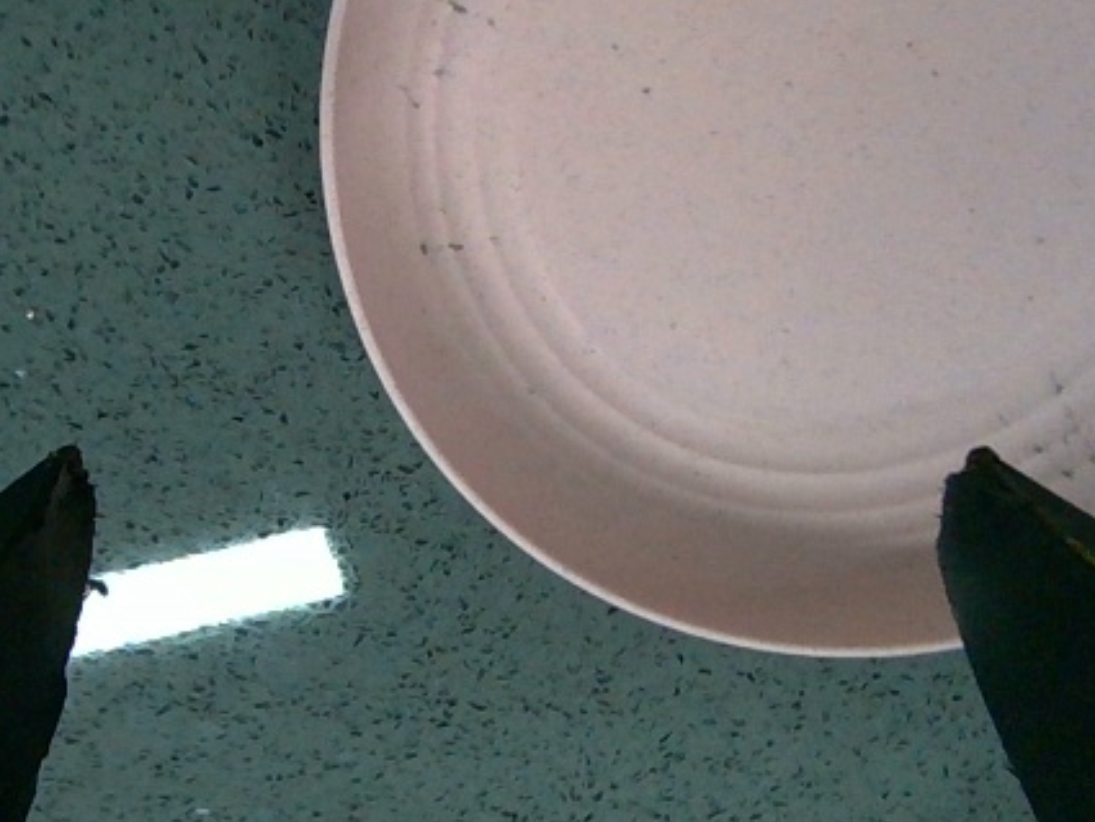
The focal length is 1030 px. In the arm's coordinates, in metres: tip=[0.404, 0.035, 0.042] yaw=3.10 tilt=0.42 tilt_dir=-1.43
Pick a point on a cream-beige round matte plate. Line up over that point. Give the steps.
Cream-beige round matte plate: at (787, 112)
Where the gripper would land: (502, 306)
Offset right in the image ≈ 0.060 m
Offset up in the image ≈ 0.045 m
Image right, in the arm's axes = (cos(yaw), sin(yaw)) = (cos(3.10), sin(3.10)) = (-0.999, 0.042)
Image up, in the arm's axes = (-sin(yaw), cos(yaw)) = (-0.042, -0.999)
Move = offset right × image right + offset up × image up = 0.060 × (-0.999, 0.042) + 0.045 × (-0.042, -0.999) = (-0.062, -0.042) m
Target = tip + move = (0.404, 0.035) + (-0.062, -0.042) = (0.342, -0.007) m
Length of the move = √((-0.062)² + (-0.042)²) = 0.075 m
Lined up already (within 0.02 m)? 0.075 ≥ 0.02, so no
